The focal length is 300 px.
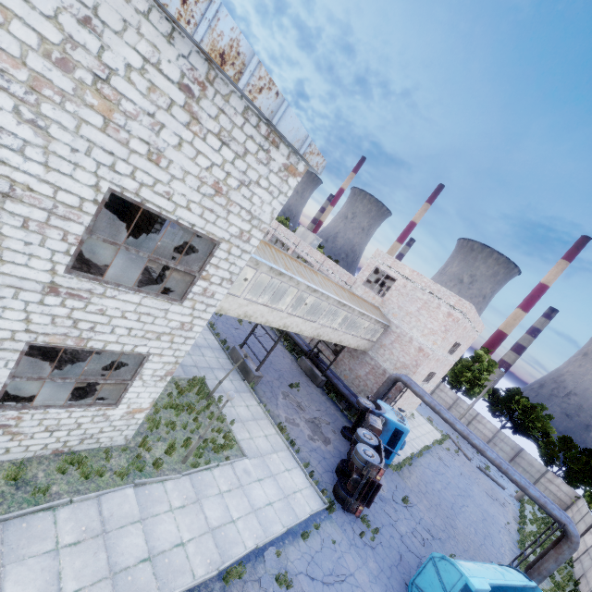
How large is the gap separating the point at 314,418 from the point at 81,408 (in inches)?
569

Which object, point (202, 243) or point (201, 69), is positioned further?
point (202, 243)

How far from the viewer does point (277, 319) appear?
1578cm

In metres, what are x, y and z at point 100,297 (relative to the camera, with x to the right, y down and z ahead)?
(-4.63, 0.03, 7.00)

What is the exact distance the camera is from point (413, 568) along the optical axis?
534 inches

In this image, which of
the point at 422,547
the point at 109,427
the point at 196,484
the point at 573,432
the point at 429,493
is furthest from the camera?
the point at 573,432

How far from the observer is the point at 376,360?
1001 inches

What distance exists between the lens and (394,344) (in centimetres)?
2484

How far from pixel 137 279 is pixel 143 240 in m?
3.16

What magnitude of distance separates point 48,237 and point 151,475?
8265mm

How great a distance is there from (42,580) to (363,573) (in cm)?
1086

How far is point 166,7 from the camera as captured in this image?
4777mm

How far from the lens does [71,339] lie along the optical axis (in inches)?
281

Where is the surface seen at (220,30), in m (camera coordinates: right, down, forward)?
(-1.36, -4.80, 5.34)

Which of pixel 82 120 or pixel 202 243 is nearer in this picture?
pixel 82 120

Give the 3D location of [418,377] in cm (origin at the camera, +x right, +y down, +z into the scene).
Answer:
(1031, 689, 2491)

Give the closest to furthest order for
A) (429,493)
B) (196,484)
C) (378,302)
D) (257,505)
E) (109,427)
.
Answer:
(109,427), (196,484), (257,505), (429,493), (378,302)

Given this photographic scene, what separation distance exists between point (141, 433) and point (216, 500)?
12.1ft

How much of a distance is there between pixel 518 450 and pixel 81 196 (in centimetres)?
5019

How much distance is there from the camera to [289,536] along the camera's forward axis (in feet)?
36.4

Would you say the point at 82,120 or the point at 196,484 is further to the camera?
the point at 196,484

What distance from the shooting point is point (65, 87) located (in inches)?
189

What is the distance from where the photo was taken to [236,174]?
24.0 ft
